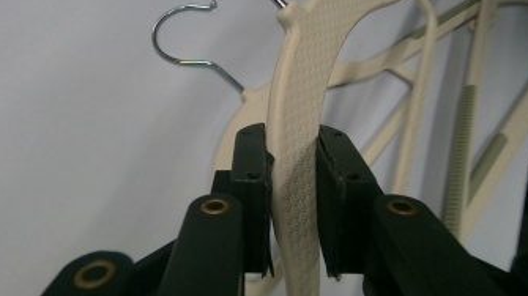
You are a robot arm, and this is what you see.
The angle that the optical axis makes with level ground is 65 deg.
